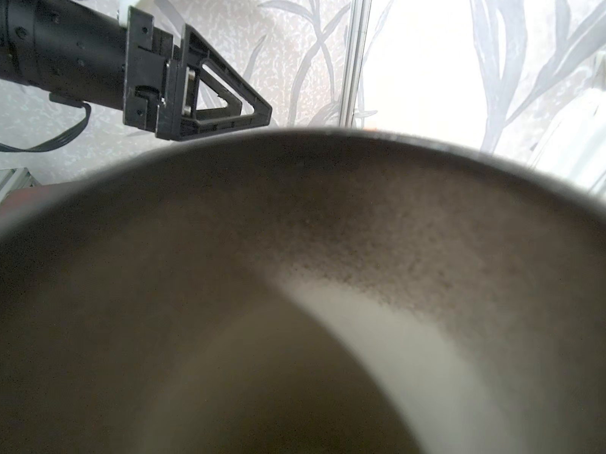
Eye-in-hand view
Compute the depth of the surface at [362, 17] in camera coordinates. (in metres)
approximately 0.609 m
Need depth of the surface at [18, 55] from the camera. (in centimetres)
approximately 15.6 cm
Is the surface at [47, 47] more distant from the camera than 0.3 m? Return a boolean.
false
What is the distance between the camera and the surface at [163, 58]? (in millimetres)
approximately 169 mm
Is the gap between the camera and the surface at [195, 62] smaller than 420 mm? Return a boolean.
true
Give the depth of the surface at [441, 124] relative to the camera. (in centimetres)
approximately 50.7 cm
